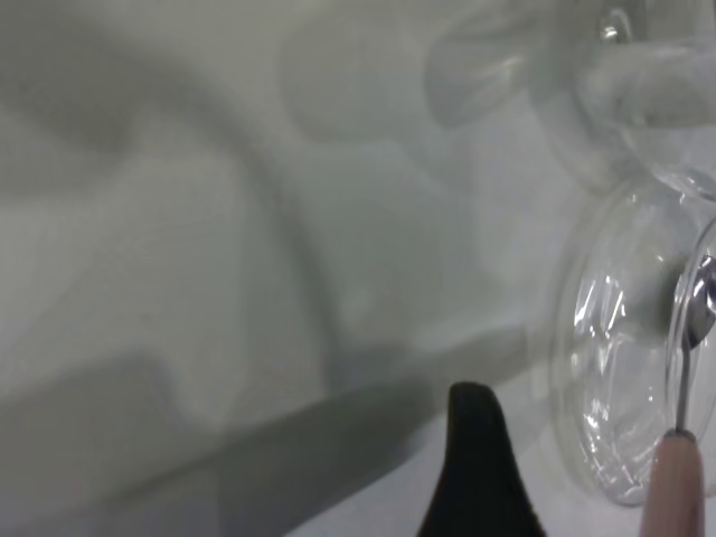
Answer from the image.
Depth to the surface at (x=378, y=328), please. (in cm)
12.7
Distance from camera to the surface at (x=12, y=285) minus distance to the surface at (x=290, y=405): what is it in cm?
-3.3
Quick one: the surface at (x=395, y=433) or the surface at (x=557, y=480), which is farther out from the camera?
surface at (x=557, y=480)
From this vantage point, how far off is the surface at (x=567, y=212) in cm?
16.5
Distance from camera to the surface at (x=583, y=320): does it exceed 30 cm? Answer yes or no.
No
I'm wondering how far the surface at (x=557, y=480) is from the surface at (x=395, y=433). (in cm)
6.3
